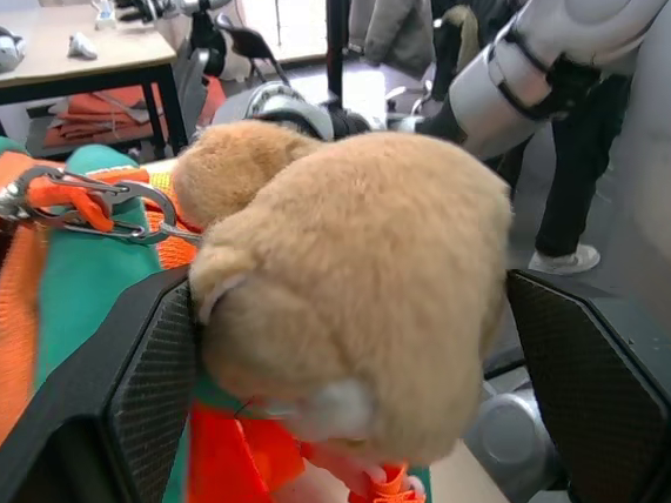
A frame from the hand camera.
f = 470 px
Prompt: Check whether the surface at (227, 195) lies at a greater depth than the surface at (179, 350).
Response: Yes

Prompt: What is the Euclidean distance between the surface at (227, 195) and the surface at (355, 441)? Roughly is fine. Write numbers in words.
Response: Seven centimetres

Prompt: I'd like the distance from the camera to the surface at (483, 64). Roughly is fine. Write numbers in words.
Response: Thirty-five centimetres

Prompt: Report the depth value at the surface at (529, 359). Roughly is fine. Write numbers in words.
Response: Nine centimetres

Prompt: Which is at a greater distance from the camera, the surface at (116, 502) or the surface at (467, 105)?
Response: The surface at (467, 105)

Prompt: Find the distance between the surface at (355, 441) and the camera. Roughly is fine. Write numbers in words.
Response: Nine centimetres

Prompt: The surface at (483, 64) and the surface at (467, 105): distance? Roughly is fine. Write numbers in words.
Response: Three centimetres

